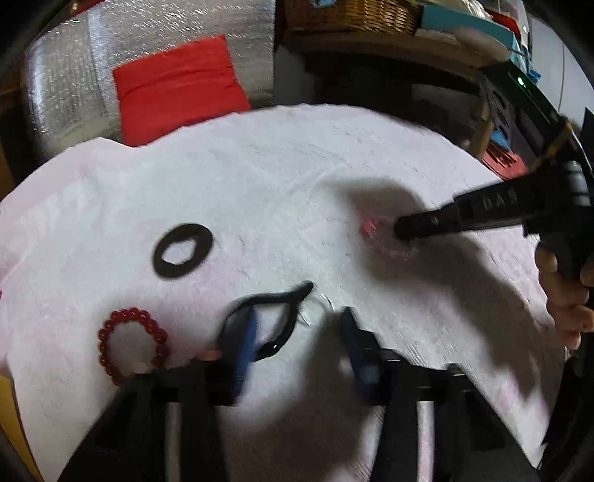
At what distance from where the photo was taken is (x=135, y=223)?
18.5cm

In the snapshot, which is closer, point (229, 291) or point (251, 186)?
point (229, 291)

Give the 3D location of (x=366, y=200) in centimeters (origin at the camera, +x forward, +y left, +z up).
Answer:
(20.1, -6.5, 5.0)

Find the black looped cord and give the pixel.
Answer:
(267, 319)

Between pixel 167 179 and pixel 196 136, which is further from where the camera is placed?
pixel 196 136

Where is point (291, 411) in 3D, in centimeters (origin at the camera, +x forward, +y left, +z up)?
(9.5, 0.3, -7.8)

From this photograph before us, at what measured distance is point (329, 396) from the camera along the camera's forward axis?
9.9 centimetres

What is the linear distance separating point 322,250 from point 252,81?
904 mm

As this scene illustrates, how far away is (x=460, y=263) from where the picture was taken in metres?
0.155

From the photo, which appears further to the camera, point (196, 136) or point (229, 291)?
point (196, 136)

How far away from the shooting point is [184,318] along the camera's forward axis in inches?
5.01

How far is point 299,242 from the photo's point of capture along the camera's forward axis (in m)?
0.164

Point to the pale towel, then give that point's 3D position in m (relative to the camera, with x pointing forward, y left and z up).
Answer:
[260,178], at (0.226, 0.037, 0.079)

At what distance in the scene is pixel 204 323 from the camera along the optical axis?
126 millimetres

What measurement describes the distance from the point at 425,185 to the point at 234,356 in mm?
269

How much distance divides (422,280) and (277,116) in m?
0.428

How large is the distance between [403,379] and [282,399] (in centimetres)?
6.5

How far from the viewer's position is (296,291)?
13.8cm

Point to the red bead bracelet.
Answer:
(130, 345)

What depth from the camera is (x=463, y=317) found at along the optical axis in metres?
0.124
